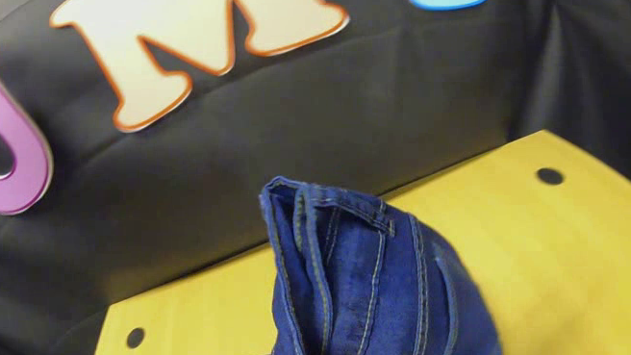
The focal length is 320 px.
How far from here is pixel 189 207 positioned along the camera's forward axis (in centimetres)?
41.8

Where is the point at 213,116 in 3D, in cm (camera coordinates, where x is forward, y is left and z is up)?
(36.0, 12.3, 8.8)

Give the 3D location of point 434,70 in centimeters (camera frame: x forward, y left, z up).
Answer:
(40.8, -17.3, 18.5)

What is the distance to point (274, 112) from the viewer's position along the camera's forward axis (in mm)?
379

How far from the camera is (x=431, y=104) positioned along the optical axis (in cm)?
43.6

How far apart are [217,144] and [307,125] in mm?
118

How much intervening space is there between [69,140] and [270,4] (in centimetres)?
31.2

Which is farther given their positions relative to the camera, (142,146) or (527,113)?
(527,113)

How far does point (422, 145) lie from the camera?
1.547 feet

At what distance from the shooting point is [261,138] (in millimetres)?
394

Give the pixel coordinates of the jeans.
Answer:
(377,305)

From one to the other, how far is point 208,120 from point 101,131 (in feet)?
0.461

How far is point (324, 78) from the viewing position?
14.50 inches

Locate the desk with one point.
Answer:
(603, 315)

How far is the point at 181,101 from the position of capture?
337mm

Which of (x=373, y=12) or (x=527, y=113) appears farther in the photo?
(x=527, y=113)

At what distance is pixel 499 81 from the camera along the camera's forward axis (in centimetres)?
45.1

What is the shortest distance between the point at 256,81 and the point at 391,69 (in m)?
0.181
